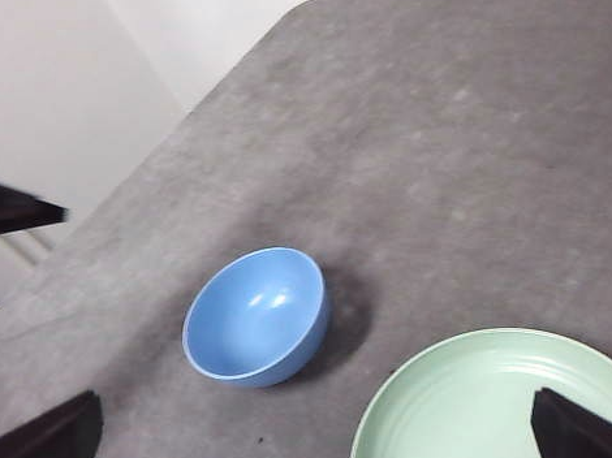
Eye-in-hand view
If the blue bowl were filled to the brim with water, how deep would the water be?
52 mm
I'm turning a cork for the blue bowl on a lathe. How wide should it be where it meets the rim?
129 mm
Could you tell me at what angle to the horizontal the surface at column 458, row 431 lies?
8°
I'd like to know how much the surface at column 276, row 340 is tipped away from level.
2°
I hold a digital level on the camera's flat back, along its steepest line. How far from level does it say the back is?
51°
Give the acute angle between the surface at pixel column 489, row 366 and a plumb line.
62°
